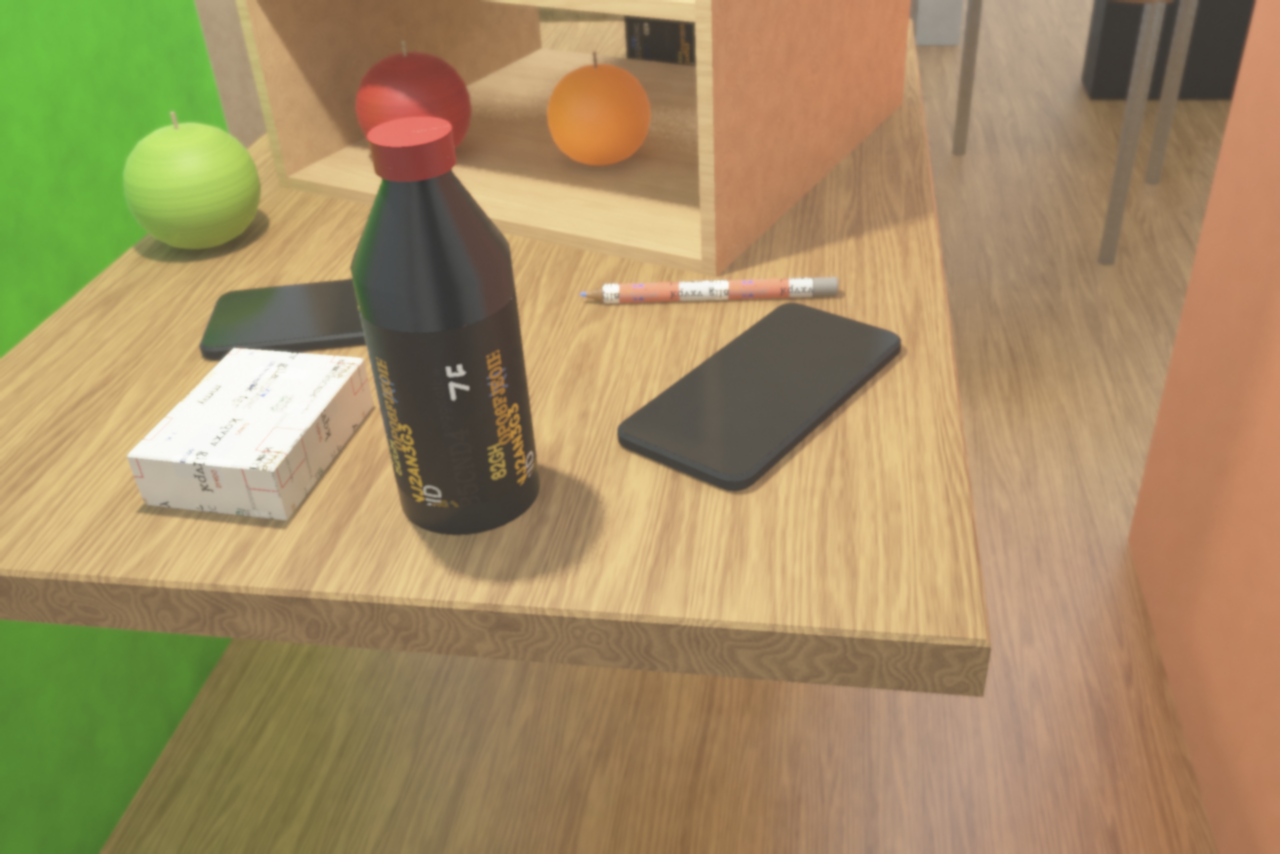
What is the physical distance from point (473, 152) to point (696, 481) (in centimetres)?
41.2

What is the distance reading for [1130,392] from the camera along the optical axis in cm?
164.2

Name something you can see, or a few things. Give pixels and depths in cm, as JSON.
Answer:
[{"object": "pen", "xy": [715, 290], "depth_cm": 63.4}, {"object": "phone", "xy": [759, 395], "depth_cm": 54.4}]

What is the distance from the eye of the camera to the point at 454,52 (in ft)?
3.035

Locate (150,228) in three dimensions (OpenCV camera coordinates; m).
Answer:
(-0.297, -0.121, 0.703)

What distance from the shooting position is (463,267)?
0.422 metres

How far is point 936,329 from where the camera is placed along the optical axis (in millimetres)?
602

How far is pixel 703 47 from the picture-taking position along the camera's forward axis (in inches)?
23.33

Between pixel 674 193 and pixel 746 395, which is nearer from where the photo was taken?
pixel 746 395

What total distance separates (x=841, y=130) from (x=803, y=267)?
16.5 cm

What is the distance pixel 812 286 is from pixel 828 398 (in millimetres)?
112

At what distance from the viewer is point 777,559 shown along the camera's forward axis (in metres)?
0.460

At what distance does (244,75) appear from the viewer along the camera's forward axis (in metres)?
2.136

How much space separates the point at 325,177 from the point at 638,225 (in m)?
0.240

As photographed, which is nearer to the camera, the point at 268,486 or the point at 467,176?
the point at 268,486

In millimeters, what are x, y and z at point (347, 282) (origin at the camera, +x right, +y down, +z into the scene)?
(-168, -83, 665)

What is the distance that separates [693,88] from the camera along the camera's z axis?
914 millimetres

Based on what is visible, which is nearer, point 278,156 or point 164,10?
point 278,156
